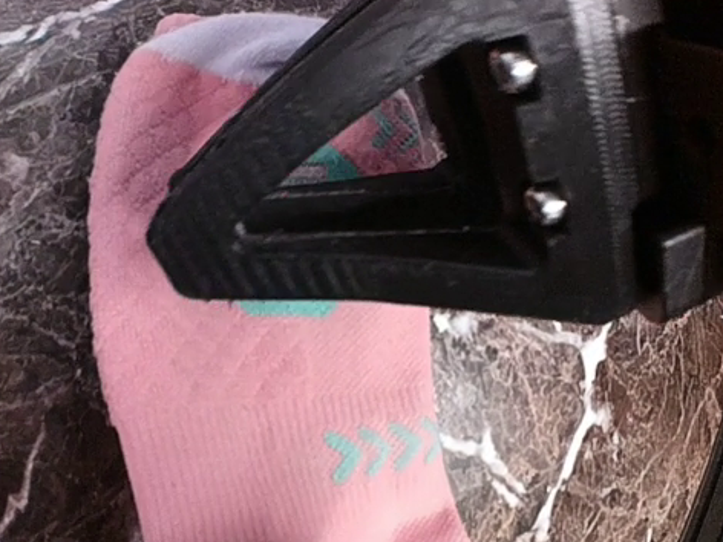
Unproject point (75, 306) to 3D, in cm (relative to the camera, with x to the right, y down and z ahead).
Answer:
(-7.5, 0.8, 12.4)

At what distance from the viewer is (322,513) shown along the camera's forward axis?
0.382ft

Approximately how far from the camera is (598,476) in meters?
0.186

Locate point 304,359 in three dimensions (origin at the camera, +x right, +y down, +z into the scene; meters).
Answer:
(-0.015, 0.022, 0.131)

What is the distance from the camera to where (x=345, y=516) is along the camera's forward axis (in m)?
0.120

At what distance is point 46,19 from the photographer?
136mm

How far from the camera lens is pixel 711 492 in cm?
22.2

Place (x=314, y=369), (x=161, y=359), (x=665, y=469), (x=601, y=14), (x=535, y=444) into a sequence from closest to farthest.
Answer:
1. (x=601, y=14)
2. (x=161, y=359)
3. (x=314, y=369)
4. (x=535, y=444)
5. (x=665, y=469)

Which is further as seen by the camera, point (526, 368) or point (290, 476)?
point (526, 368)

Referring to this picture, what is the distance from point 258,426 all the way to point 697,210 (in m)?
0.102

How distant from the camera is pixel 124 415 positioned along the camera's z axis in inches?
3.96

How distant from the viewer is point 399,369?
0.144 meters

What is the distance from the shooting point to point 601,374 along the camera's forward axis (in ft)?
0.653

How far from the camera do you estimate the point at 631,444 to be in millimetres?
199

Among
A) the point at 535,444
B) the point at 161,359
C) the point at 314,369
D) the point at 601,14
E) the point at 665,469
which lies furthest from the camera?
the point at 665,469

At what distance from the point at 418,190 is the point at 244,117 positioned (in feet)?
0.120

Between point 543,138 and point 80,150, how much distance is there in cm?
12.5

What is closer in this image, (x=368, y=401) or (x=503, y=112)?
(x=503, y=112)

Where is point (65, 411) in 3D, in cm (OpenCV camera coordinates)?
(-7.6, 3.4, 11.6)

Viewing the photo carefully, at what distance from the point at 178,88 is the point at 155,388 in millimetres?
74

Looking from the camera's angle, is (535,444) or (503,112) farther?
(535,444)

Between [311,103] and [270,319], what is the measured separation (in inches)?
2.78

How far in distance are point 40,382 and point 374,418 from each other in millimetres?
89
